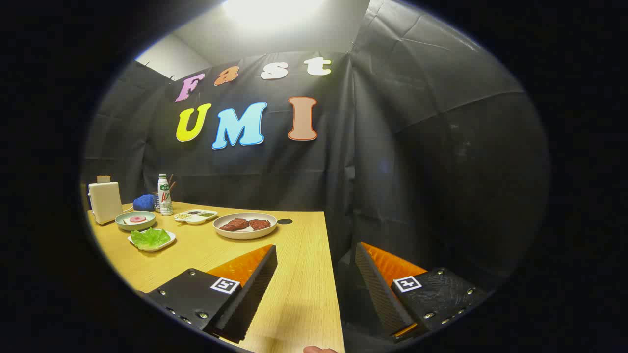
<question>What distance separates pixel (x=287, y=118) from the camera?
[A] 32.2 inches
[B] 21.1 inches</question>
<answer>[A] 32.2 inches</answer>
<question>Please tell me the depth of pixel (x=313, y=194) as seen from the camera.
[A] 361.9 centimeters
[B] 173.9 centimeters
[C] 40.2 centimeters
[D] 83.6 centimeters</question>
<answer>[D] 83.6 centimeters</answer>
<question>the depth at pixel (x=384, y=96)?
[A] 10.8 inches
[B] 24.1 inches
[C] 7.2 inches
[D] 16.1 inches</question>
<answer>[B] 24.1 inches</answer>
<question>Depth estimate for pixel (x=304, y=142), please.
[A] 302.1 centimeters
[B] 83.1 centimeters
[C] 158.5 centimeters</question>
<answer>[B] 83.1 centimeters</answer>
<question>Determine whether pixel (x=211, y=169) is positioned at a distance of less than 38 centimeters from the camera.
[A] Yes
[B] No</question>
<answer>[B] No</answer>
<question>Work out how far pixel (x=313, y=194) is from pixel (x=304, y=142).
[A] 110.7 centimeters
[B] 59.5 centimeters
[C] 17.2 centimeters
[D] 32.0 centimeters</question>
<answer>[D] 32.0 centimeters</answer>
